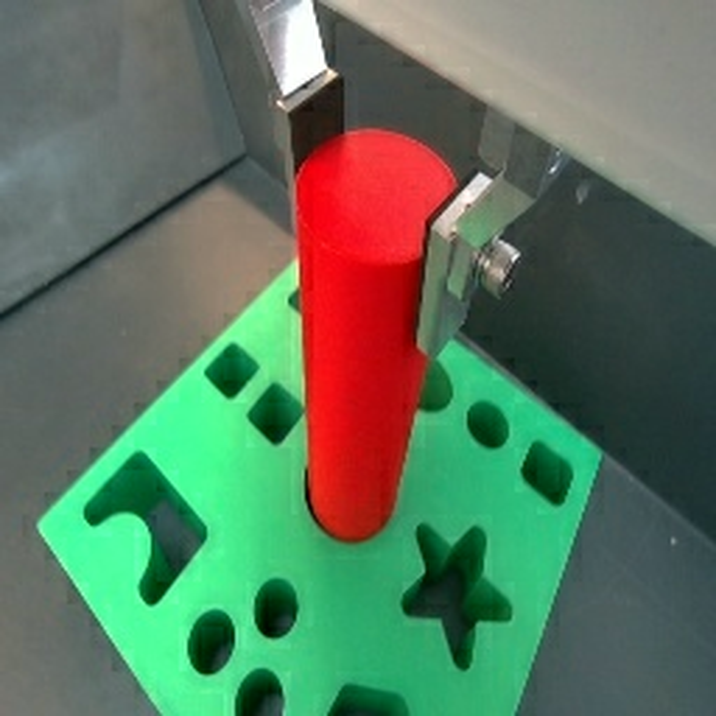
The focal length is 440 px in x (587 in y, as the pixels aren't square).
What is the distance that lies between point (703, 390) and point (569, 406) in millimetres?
84

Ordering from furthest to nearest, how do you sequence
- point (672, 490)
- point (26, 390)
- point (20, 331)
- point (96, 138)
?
point (96, 138) > point (20, 331) > point (26, 390) > point (672, 490)

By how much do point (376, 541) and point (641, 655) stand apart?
0.18 m

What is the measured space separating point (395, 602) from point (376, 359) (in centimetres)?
12.2

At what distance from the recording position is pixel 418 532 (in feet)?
0.81

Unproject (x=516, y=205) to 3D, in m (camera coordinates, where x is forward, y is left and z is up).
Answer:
(0.104, -0.040, 0.027)

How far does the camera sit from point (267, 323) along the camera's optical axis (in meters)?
0.30

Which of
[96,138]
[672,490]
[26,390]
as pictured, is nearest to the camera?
[672,490]

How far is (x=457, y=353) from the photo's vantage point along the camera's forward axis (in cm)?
30.2

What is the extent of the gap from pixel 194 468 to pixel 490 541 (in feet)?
0.56

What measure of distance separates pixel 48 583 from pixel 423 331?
0.27 m

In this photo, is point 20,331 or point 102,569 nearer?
point 102,569

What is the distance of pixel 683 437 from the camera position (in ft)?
0.95

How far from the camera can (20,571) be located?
266 millimetres

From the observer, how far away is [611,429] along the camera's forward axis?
320 mm

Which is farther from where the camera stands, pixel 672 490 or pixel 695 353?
pixel 672 490

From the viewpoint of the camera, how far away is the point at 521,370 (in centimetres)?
35.4

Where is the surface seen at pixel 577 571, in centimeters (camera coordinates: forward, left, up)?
(28.4, -14.9, -10.5)

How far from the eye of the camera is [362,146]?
0.471 feet

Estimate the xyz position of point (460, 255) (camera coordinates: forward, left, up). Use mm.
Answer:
(113, -29, 20)

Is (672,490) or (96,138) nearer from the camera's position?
(672,490)

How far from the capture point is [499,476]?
25.8 centimetres

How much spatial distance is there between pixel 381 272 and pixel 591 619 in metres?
0.25
